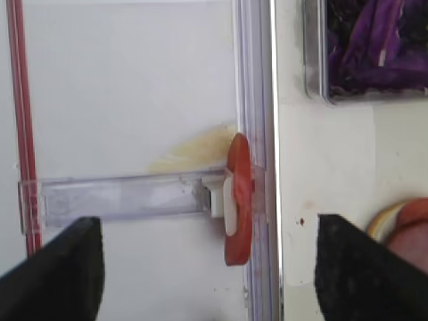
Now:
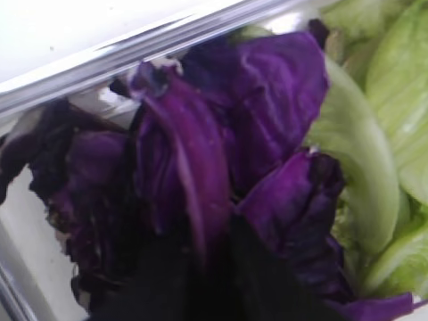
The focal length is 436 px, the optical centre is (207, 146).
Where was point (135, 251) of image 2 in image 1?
[347, 1]
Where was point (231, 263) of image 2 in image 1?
on the gripper
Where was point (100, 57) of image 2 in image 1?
out of view
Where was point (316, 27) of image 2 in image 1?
out of view
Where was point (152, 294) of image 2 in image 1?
on the gripper
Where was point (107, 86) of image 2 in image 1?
out of view
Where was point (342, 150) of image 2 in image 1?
out of view
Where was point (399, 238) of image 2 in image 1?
out of view
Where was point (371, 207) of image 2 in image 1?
out of view
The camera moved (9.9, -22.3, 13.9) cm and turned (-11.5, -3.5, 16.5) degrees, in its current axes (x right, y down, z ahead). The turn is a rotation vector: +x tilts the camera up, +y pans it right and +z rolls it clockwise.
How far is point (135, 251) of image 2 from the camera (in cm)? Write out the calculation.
In image 1: (347, 1)
Lens distortion: small
With the camera's turn undone = (347, 1) rotated by (11.5, 3.5, -16.5) degrees = (326, -152)
Disparity in y = -152 - 251 = -403 px
Pixels from centre = -152 - 146 = -298 px
Depth = (focal length · move down - pixels from centre · move ahead) / disparity = (436 · (-22.3) - (-298) · 13.9) / (-403) = (-9722.8 - (-4142.2)) / (-403) = -5580.6 / (-403) = 13.8 cm
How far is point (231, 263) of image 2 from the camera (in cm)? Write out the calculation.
In image 1: it moves with the camera, so can't triangulate
Estimated depth ≈ 9.4 cm
